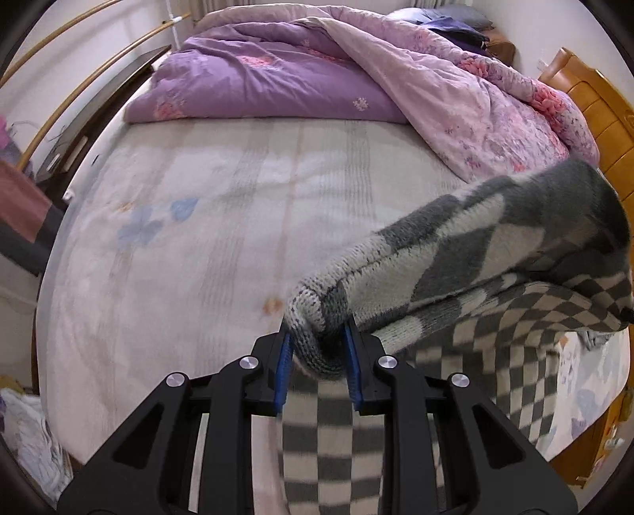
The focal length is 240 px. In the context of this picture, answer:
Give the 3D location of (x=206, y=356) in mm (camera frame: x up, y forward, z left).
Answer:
(-150, 320, 169)

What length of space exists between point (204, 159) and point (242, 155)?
0.292 ft

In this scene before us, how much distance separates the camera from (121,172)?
17.06 inches

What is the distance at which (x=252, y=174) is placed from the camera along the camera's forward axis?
447 millimetres

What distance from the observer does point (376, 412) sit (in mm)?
66

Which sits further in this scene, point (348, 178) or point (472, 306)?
point (348, 178)

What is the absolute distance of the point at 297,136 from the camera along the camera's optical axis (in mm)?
494

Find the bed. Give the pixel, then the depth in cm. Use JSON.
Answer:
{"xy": [198, 238], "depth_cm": 38.2}

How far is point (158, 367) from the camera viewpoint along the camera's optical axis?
30.5 centimetres

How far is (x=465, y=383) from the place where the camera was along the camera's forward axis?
0.062 metres

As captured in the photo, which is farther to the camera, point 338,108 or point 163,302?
point 338,108

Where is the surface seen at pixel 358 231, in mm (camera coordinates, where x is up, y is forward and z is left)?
(42, 395, -67)

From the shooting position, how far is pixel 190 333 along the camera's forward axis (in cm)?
32.8

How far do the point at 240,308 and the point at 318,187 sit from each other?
0.255 m

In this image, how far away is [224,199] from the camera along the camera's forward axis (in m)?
0.418

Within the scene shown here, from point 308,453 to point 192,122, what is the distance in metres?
0.757

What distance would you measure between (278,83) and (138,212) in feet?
1.400
